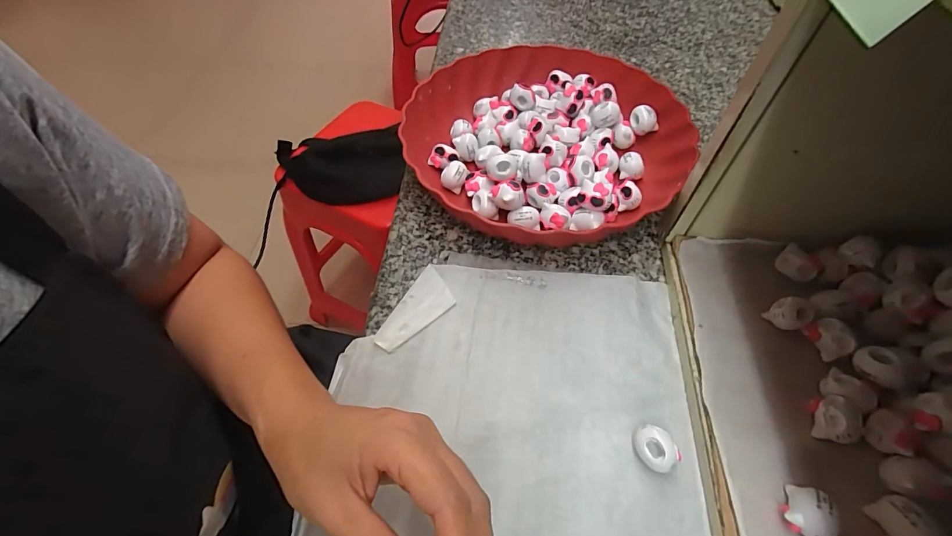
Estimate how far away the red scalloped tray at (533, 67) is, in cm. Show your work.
Opposite edges: (398, 136), (698, 136)
Actual size: about 26.6 cm
Apparent size = 698 - 398 = 300 px
Focal length: about 420 px
Depth = focal length * actual size / apparent size = 420 * 26.6 / 300 = 37.2 cm
